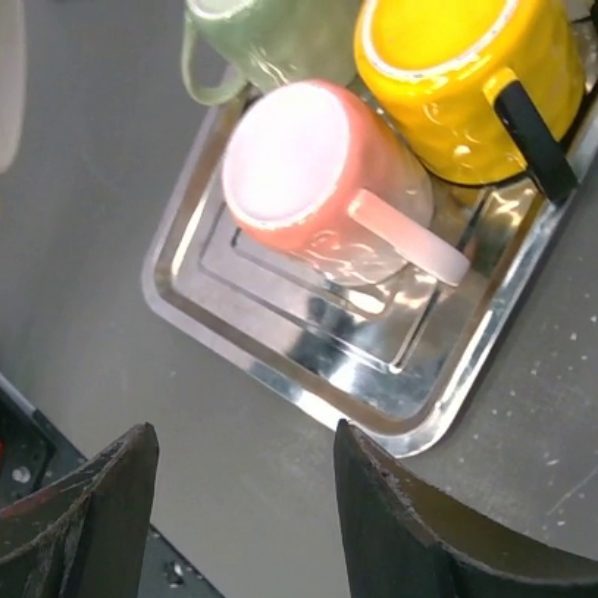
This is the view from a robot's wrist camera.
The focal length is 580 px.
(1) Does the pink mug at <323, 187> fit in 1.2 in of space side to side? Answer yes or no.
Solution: No
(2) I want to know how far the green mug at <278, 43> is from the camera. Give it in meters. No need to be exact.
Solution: I'd estimate 0.32 m.
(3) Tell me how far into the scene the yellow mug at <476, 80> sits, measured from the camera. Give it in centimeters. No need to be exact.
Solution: I'd estimate 23 cm.
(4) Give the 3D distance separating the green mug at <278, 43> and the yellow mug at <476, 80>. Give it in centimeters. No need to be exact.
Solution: Around 13 cm, point to point.
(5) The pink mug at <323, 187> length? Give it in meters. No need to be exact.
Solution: About 0.11 m.
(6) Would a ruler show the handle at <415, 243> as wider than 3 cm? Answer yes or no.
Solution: No
